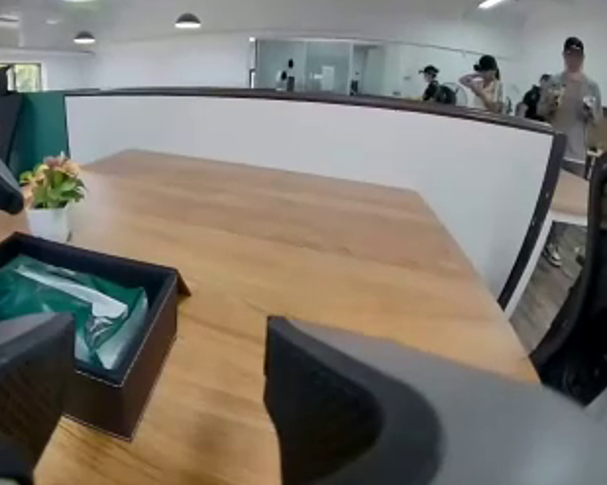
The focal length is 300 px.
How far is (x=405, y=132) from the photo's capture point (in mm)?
892

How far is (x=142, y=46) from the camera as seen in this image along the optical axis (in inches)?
183.68

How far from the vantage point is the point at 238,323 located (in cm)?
35.5

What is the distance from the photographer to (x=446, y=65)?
529.5cm

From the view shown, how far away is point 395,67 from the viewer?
17.750 ft

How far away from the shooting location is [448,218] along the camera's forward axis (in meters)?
1.01

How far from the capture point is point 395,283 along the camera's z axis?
49.6cm

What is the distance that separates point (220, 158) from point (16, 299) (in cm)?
87.0

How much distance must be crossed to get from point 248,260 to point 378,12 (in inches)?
245.87

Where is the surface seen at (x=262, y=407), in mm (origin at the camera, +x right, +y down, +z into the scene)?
(-28, 152, 271)

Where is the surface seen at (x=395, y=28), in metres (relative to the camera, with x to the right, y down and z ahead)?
(2.034, -3.766, 4.955)

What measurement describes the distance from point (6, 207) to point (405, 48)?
6608mm

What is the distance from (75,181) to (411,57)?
646.8cm

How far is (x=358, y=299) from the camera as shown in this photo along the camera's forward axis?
446 mm

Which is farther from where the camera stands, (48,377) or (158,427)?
(158,427)

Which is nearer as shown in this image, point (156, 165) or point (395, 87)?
point (156, 165)

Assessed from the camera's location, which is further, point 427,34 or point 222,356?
point 427,34

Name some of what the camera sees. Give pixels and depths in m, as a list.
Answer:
- box (114, 393): 0.161 m
